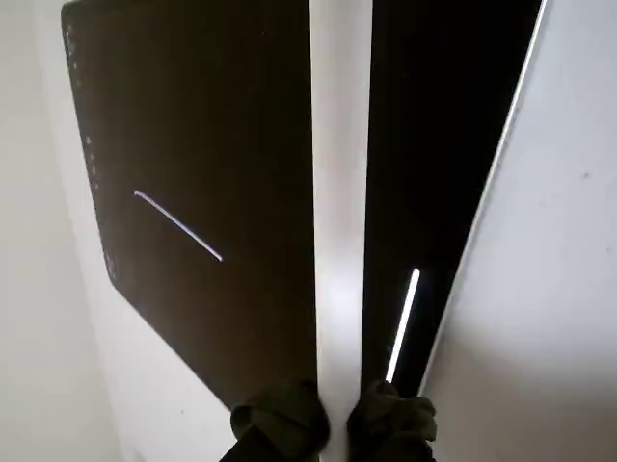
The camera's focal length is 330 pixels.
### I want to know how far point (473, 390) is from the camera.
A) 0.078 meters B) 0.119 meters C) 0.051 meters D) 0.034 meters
A

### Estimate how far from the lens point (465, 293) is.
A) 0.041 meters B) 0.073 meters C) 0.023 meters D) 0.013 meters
B

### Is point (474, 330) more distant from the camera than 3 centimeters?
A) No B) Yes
B

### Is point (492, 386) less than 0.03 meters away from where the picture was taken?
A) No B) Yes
A

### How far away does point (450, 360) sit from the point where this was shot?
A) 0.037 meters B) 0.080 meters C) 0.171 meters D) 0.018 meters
B

